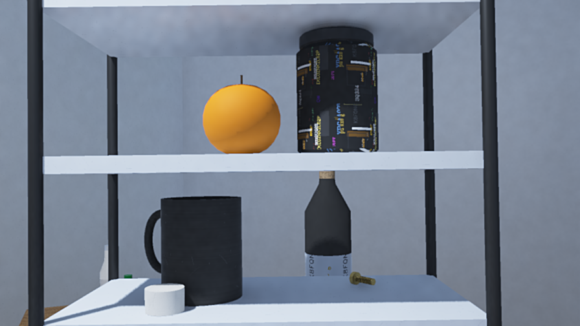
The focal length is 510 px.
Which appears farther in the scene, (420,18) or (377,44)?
(377,44)

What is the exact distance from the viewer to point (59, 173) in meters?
0.469

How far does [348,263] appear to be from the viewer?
0.944 meters

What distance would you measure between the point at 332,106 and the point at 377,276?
260 mm

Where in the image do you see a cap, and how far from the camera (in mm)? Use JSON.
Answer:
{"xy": [164, 299], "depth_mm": 491}

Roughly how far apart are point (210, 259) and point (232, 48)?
267mm

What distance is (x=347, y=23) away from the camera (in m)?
0.537

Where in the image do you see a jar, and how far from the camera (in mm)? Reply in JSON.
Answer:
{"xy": [337, 91], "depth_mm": 521}

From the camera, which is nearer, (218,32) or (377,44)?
(218,32)

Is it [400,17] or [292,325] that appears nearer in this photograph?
[292,325]

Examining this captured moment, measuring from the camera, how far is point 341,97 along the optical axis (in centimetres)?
52.1

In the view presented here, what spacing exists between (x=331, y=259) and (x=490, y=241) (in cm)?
48.7

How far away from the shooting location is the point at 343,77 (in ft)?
1.711

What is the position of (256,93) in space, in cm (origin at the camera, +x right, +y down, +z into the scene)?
(-3.3, -6.8, 50.0)

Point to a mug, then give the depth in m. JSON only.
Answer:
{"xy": [199, 247], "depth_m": 0.527}

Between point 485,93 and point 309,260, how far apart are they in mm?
555

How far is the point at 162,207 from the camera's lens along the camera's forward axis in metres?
0.548

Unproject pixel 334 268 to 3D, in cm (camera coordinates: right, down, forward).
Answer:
(8.0, 19.2, 92.6)

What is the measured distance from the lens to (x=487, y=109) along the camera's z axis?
466mm

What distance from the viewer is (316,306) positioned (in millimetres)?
518

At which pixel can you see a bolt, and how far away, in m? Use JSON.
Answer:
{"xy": [358, 279], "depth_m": 0.610}
